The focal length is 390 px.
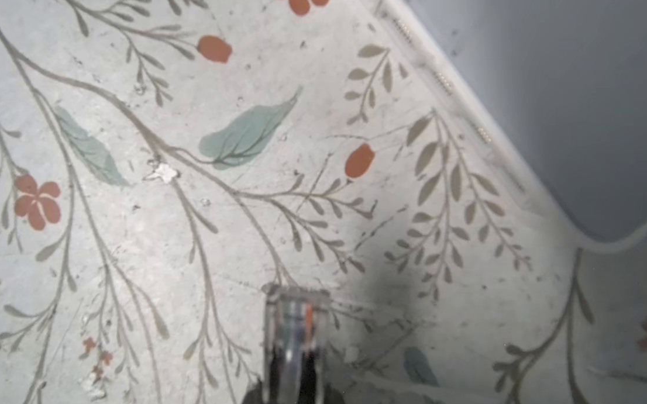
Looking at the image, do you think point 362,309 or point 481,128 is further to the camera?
point 362,309

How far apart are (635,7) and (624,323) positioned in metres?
0.077

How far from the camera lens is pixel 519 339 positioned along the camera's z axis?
11.6cm

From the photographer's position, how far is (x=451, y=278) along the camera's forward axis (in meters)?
0.113

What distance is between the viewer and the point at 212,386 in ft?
0.383

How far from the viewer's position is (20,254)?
11.2 cm

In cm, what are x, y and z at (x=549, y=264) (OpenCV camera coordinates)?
(6.1, 1.6, 11.3)

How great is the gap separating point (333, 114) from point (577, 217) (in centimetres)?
6.1

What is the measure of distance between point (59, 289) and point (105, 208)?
0.090ft

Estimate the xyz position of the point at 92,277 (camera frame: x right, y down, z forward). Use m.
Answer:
(-0.069, 0.021, 0.113)

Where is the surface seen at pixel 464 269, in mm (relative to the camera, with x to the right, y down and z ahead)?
(38, 17, 113)

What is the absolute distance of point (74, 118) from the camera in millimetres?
107

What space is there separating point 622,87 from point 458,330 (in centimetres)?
6.8

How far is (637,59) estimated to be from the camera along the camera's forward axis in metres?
0.085

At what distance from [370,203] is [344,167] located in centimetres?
1.2

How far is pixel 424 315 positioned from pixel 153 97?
0.313 feet

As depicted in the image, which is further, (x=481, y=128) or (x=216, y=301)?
(x=216, y=301)

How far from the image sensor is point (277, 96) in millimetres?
107

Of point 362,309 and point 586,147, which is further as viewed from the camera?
point 362,309

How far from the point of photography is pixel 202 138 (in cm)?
10.8

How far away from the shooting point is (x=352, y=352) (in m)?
0.116
